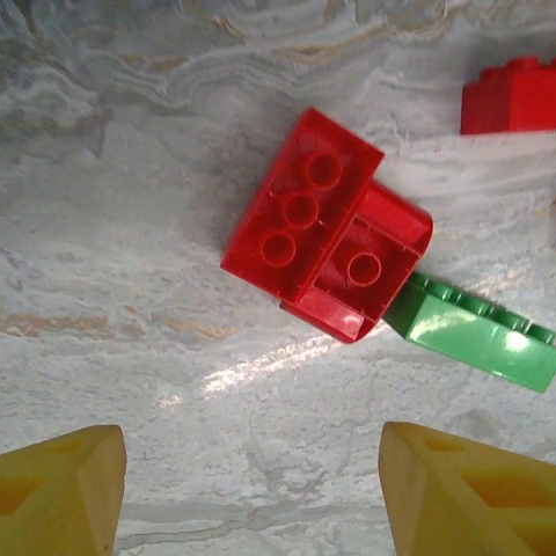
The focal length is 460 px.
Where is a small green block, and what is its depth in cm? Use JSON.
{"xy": [436, 315], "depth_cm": 16.5}
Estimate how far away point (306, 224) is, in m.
0.163
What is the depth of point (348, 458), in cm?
21.5
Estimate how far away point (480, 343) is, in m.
0.169
